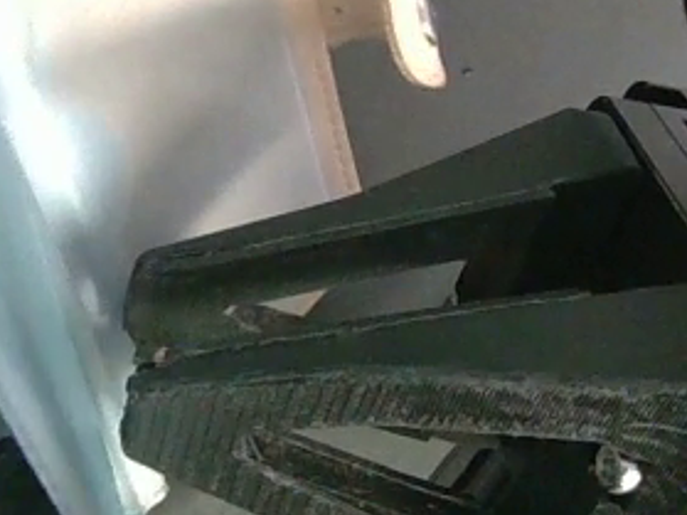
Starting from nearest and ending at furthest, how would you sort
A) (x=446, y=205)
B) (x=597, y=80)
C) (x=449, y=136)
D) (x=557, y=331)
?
(x=557, y=331)
(x=446, y=205)
(x=449, y=136)
(x=597, y=80)

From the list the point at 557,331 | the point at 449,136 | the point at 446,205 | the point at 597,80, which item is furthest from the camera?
the point at 597,80

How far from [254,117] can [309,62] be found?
0.018m

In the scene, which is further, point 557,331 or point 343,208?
point 343,208

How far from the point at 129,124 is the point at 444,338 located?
2.26 inches

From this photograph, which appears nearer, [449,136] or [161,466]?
[161,466]

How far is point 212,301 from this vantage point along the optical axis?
0.146 m

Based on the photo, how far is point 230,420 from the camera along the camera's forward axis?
12.6 cm

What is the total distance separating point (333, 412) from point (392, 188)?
3.9 cm

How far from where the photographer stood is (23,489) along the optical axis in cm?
9.0

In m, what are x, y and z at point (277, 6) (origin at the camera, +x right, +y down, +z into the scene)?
(-0.012, -0.045, 0.170)

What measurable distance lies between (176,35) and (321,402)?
63mm

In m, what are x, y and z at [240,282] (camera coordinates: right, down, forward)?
(-0.015, 0.003, 0.144)

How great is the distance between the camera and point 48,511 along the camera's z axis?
9.6 cm

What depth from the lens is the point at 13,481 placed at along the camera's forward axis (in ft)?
0.288

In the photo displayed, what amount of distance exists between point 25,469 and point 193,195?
0.074 m

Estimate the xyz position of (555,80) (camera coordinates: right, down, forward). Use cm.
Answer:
(6.6, -5.5, 29.1)

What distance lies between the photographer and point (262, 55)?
0.552 feet

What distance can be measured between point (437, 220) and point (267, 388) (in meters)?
0.037

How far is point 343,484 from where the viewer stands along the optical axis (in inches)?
5.50

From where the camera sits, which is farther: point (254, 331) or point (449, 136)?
point (449, 136)

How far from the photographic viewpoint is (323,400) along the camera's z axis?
0.123 meters

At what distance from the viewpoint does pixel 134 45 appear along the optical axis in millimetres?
142
